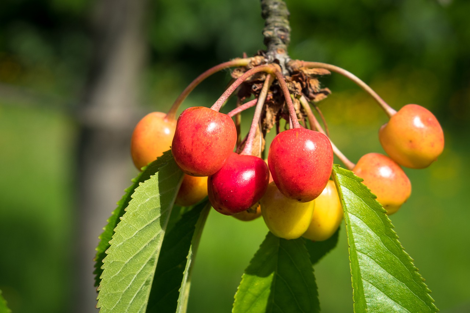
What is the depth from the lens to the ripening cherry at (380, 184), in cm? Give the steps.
Edges: (364, 154), (403, 203)
Physical size across the line of sight ≈ 2.1 cm
Apparent size = √((403 − 364)² + (203 − 154)²) = 63 px
Focal length ≈ 1200 px
Distance from the camera = focal length × physical size ÷ apparent size = 1200 × 2.1 ÷ 63 = 40.0 cm
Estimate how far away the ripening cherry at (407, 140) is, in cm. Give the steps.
Edges: (391, 116), (435, 159)
Physical size across the line of sight ≈ 2.1 cm
Apparent size = √((435 − 391)² + (159 − 116)²) = 62 px
Distance from the camera = focal length × physical size ÷ apparent size = 1200 × 2.1 ÷ 62 = 40.6 cm
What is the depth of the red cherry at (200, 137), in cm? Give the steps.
Edges: (203, 106), (203, 176)
Physical size across the line of sight ≈ 2.1 cm
Apparent size = 176 − 106 = 70 px
Distance from the camera = focal length × physical size ÷ apparent size = 1200 × 2.1 ÷ 70 = 36.0 cm
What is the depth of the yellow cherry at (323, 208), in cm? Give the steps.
Edges: (333, 181), (312, 241)
Physical size across the line of sight ≈ 2.1 cm
Apparent size = √((333 − 312)² + (241 − 181)²) = 64 px
Distance from the camera = focal length × physical size ÷ apparent size = 1200 × 2.1 ÷ 64 = 39.4 cm
